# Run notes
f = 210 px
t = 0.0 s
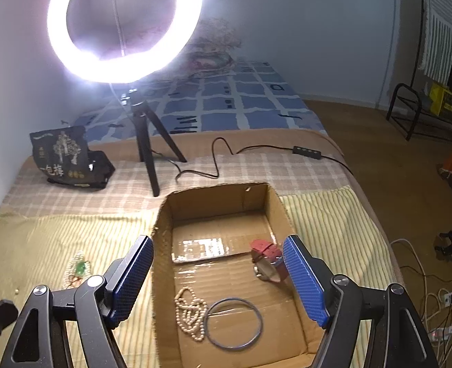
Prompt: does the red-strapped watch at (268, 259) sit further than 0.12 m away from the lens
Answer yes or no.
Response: Yes.

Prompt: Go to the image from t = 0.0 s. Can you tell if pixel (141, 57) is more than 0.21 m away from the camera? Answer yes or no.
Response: Yes.

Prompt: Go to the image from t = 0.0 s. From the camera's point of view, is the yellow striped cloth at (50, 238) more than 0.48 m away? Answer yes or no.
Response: No.

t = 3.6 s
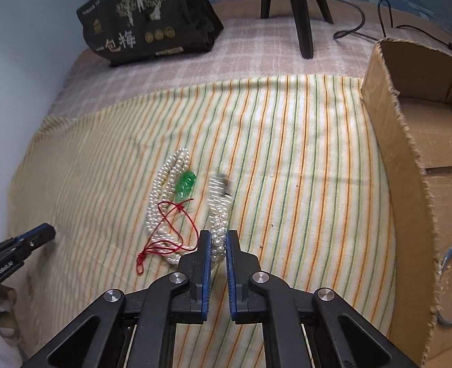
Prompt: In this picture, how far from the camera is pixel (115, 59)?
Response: Depth: 0.291 m.

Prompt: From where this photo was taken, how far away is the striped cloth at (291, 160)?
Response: Maybe 0.155 m.

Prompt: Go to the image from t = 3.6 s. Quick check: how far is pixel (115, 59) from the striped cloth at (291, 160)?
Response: Straight line: 0.347 m.

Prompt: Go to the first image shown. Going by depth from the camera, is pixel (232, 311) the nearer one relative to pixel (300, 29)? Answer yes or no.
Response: Yes.

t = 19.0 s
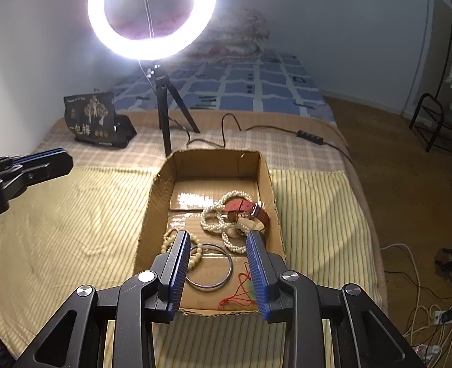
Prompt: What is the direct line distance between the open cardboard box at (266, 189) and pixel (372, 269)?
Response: approx 0.225 m

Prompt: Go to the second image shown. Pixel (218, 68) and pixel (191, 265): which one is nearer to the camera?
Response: Pixel (191, 265) is closest.

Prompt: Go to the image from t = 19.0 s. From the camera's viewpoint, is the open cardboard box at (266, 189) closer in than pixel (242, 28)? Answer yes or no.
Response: Yes.

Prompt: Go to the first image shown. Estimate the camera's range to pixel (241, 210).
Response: Its depth is about 0.344 m.

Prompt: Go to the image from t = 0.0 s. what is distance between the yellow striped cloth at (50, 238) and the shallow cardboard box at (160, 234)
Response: They're about 0.263 m apart.

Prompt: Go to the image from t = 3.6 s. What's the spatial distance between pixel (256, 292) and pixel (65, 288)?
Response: Somewhere around 0.235 m.

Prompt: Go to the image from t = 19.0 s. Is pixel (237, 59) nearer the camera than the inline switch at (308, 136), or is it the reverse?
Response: The closer one is the inline switch at (308, 136).

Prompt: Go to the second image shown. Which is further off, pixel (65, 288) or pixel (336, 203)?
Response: Pixel (65, 288), it's more distant.

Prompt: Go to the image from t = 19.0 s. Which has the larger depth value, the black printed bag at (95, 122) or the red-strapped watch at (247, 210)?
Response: Probably the black printed bag.

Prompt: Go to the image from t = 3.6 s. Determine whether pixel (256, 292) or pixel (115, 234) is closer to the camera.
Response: The closer one is pixel (256, 292).

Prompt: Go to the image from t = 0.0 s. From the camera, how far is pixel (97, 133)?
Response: Estimated at 0.621 m.

